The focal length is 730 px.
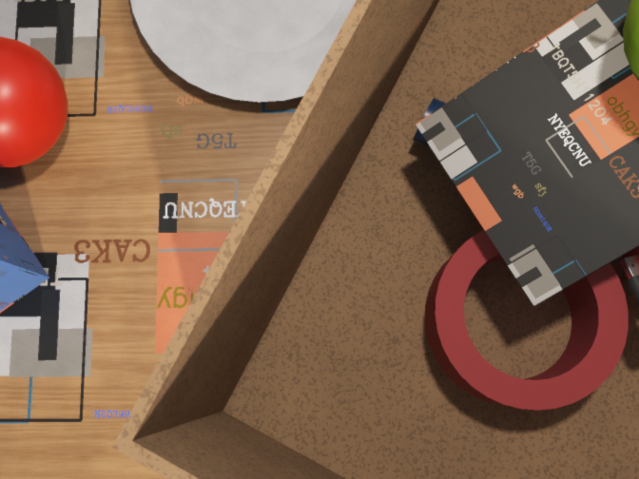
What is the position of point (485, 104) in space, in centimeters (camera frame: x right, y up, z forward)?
(9.3, 7.6, 41.4)

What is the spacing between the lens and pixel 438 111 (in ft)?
1.383

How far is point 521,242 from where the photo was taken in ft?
1.316

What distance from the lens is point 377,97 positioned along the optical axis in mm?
441

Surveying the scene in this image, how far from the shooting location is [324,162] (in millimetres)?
363

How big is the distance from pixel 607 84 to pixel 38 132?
1.089ft

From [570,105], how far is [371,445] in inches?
9.14

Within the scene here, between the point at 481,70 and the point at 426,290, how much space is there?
155 mm

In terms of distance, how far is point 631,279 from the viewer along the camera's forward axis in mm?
415

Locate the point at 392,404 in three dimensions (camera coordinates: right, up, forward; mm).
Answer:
(46, -103, 460)

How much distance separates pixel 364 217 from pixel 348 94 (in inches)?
6.33

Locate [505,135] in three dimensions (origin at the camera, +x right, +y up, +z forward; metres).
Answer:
(0.103, 0.058, 0.409)

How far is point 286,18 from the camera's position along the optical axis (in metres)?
0.508

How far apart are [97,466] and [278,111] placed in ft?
0.855

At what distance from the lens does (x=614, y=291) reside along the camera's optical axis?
423 millimetres

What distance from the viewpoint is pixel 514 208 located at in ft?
1.325

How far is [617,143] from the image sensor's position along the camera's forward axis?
39.1 cm
